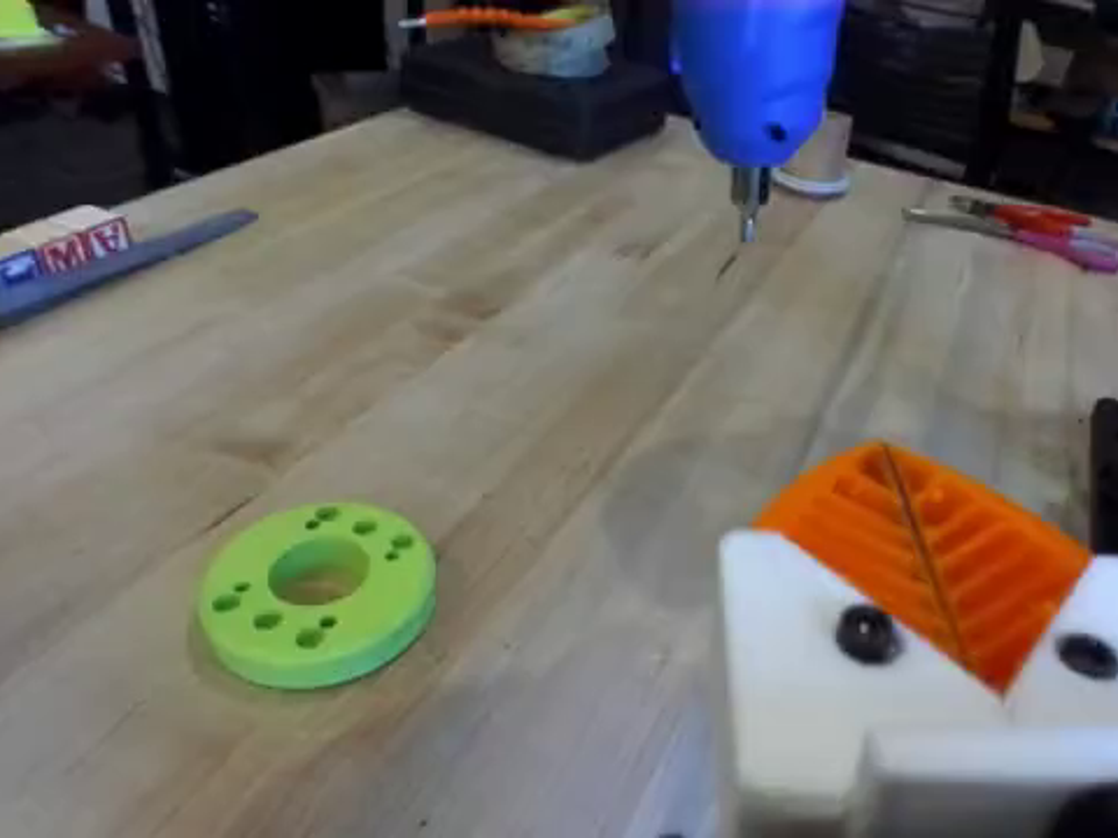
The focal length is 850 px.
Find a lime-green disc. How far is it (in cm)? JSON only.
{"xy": [317, 585], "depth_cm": 35.6}
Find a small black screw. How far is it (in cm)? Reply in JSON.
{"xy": [865, 627], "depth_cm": 11.1}
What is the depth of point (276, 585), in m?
0.343
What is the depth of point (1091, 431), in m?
0.523
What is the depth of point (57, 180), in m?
2.525
